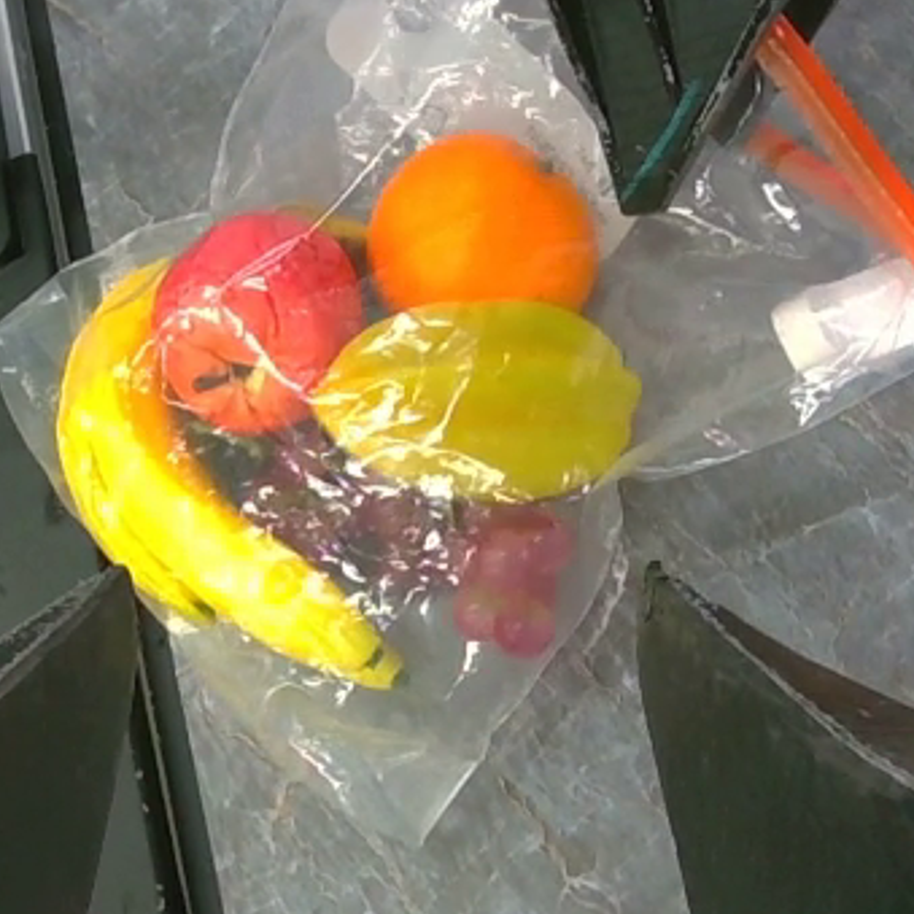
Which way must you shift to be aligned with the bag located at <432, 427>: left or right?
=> right
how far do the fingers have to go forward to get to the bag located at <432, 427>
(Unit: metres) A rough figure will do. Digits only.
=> 0.12
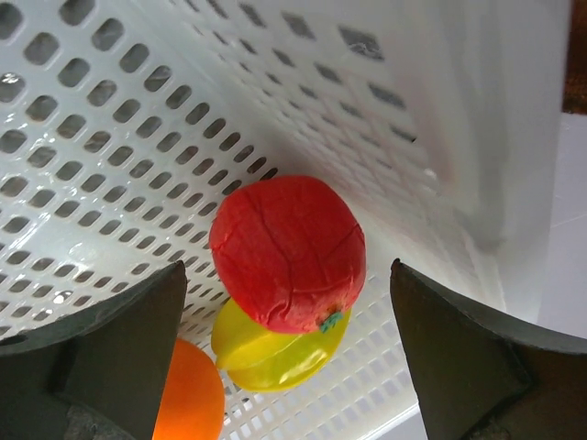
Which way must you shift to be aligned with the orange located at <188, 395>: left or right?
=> left
